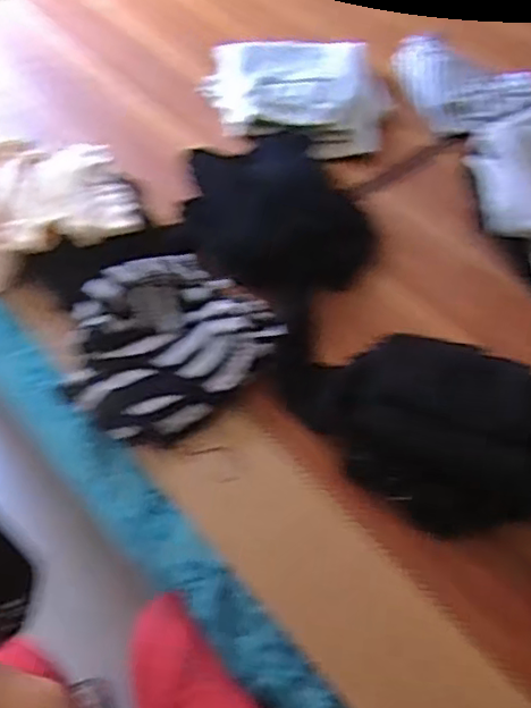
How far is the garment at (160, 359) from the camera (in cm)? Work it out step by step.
Edges: (92, 422), (232, 281)
Actual size: about 21.6 cm
Size in pixels = sqrt((232 - 92)^2 + (422 - 281)^2) = 199 px
Focal length: about 690 px
Depth = focal length * actual size / size in pixels = 690 * 21.6 / 199 = 74.9 cm
